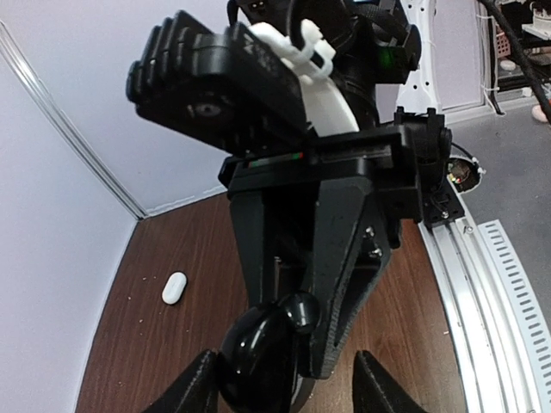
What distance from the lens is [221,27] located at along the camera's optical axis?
1.563ft

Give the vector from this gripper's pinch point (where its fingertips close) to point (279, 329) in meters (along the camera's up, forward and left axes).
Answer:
(0.014, 0.000, 0.002)

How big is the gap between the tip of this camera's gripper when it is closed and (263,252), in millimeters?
47

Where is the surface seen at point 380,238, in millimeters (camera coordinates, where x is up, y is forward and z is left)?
(-11, 128, -45)

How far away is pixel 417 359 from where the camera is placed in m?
0.297

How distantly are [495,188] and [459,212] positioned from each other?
0.311 ft

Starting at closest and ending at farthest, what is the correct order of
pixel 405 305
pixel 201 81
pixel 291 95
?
pixel 201 81, pixel 291 95, pixel 405 305

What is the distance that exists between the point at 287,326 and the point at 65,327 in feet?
2.208

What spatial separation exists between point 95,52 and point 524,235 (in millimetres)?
891

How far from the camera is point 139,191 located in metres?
0.786

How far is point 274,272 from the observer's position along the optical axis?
4.80 inches

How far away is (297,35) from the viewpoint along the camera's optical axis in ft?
0.260

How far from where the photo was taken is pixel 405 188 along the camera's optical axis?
11.9 cm

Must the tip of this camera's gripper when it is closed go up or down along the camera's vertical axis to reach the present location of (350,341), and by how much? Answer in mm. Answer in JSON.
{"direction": "down", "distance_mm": 112}

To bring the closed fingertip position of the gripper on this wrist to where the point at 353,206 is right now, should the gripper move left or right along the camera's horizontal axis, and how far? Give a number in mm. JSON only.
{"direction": "right", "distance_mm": 25}

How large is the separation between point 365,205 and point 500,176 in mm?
466

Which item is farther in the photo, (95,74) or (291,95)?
(95,74)

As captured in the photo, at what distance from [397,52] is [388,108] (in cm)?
45.0

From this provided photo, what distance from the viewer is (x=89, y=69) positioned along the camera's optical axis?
0.515 meters

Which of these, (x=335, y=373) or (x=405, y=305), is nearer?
(x=335, y=373)

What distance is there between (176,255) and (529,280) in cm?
65.2

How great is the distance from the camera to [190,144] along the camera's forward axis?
671 millimetres

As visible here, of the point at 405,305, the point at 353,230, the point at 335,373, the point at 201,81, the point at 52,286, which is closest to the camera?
the point at 201,81

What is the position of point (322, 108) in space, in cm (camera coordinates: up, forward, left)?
(4.4, 11.4, -1.6)

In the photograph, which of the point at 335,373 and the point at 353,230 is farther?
the point at 335,373

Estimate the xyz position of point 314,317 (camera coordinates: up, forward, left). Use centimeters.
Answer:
(-3.6, 9.8, -1.1)

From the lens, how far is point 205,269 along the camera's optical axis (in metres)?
0.544
